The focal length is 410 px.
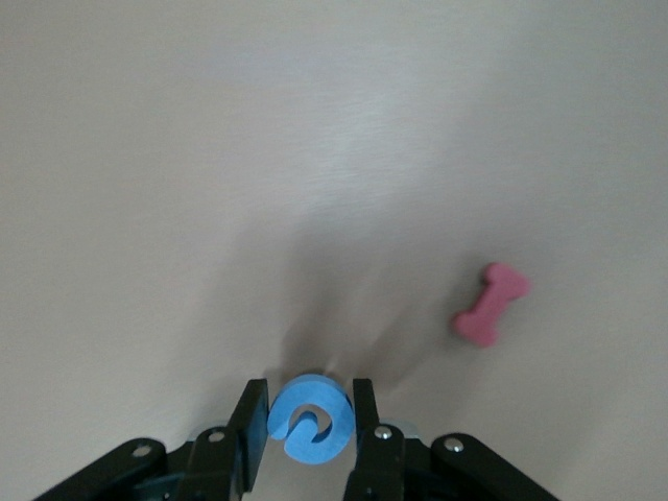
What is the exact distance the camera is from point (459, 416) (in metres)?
0.165

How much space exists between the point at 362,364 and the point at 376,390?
12 mm

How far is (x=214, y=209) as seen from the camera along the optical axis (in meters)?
0.166

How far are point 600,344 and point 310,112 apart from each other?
14.9 centimetres

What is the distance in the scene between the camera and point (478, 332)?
0.157 meters

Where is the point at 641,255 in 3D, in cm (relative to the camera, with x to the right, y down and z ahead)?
(12.0, 0.1, 15.7)

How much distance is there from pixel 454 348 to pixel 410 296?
0.027m

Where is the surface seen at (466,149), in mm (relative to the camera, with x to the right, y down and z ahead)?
(51, -40, 159)

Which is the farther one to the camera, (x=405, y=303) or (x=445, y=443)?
(x=405, y=303)

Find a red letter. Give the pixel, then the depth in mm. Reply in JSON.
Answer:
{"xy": [490, 304], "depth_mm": 156}

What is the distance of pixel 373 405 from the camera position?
0.137 m

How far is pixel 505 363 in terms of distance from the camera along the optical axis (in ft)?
0.533

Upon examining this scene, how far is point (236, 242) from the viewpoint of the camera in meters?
0.166

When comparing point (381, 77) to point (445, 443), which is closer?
point (445, 443)

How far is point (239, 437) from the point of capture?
12.0 cm

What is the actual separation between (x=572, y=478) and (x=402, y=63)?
182mm

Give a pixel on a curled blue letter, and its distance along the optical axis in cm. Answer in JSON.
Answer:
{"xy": [310, 418], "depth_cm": 14.7}

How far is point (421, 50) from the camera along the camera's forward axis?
15.8 centimetres
